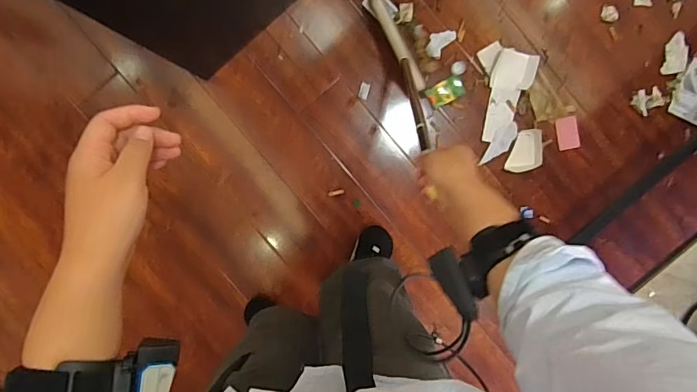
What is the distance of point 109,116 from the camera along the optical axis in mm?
353

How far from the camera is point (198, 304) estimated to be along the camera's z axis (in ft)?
3.99

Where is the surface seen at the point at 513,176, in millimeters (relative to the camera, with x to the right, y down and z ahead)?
(419, -50, 1203)

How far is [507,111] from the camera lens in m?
1.18

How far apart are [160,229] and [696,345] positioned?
3.740 feet

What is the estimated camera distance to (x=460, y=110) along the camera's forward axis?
119.5cm

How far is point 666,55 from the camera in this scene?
115.7 centimetres

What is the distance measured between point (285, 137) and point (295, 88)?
4.93 inches

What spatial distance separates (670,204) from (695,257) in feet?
1.56

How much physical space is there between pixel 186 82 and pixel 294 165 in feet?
1.10

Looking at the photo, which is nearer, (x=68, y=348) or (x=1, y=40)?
(x=68, y=348)

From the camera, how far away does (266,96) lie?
1188 mm

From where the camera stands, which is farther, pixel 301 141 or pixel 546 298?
pixel 301 141

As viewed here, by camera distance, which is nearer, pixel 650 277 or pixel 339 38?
pixel 650 277

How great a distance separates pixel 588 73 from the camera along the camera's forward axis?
3.878 feet

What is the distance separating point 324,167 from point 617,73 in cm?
76.6

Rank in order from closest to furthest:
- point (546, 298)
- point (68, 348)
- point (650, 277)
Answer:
1. point (68, 348)
2. point (546, 298)
3. point (650, 277)

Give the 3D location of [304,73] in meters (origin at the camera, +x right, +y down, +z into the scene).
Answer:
(-0.109, -0.306, 1.189)

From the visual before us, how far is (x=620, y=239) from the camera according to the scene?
3.962 feet

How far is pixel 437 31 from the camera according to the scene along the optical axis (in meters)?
1.17

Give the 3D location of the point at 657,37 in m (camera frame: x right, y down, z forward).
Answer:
(0.755, -0.387, 1.159)

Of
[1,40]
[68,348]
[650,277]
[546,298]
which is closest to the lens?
[68,348]

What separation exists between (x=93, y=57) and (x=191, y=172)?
1.184 feet
